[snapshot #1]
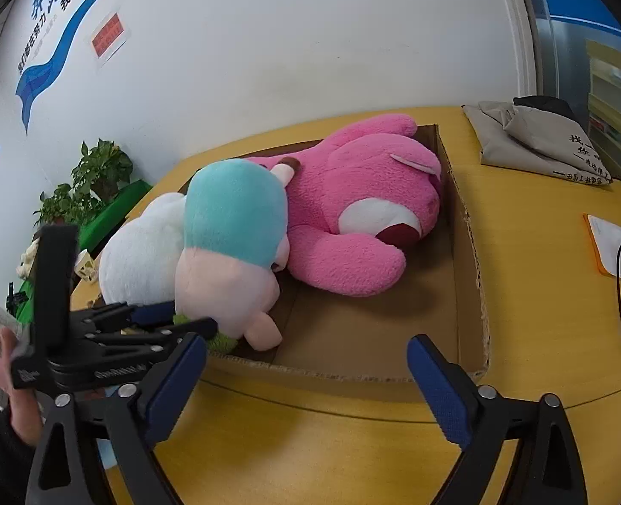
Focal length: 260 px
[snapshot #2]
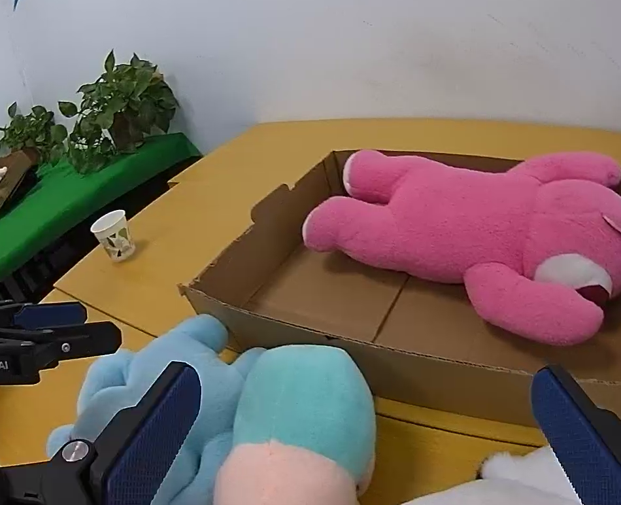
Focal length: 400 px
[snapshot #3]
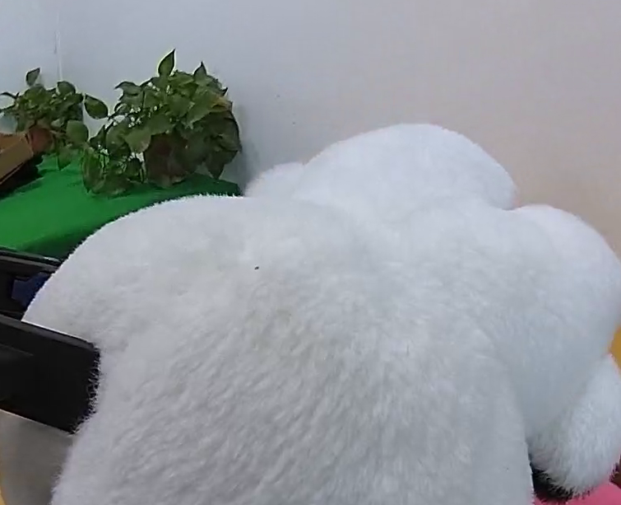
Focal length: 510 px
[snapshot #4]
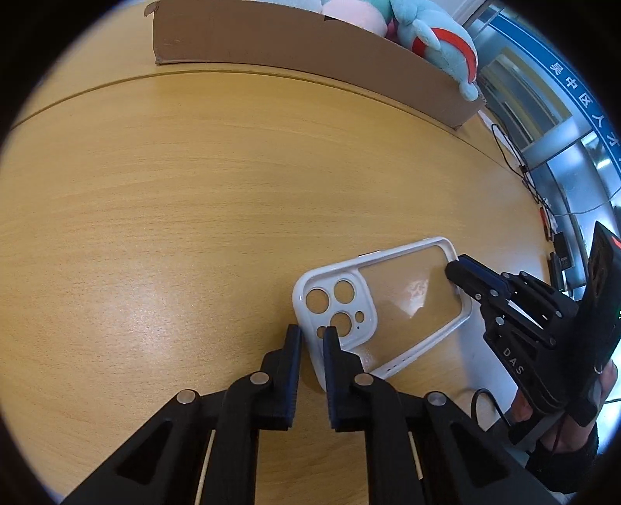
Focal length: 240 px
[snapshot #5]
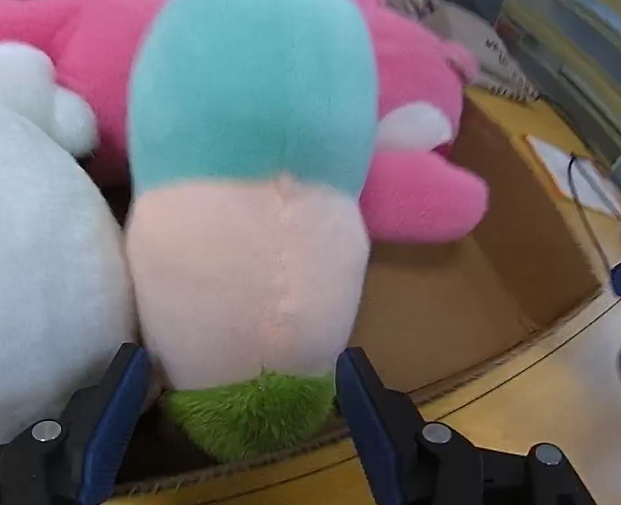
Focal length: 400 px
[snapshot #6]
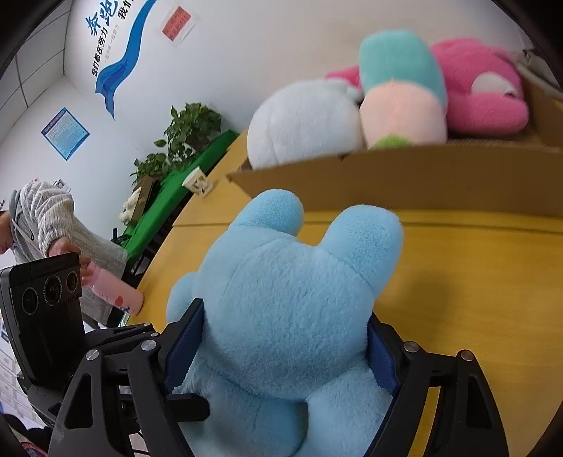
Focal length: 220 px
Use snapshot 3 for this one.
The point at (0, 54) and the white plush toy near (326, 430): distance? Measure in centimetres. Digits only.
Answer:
256.3
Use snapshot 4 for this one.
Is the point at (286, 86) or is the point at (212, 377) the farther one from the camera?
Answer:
point at (286, 86)
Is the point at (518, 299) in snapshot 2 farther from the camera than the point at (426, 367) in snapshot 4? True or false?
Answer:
True
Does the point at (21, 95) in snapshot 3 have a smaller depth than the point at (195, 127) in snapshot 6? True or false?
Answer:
False
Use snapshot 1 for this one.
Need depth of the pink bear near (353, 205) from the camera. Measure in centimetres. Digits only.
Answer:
22.7
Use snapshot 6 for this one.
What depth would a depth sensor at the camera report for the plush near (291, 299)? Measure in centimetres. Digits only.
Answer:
8.8
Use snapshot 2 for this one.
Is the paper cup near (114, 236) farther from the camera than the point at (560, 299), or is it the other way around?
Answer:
paper cup near (114, 236)
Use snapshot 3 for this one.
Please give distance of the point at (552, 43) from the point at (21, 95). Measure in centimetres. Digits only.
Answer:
218.3
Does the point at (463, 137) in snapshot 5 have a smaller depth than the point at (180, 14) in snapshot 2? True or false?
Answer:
True
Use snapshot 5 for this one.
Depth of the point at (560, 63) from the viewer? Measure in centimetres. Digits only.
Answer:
66.3
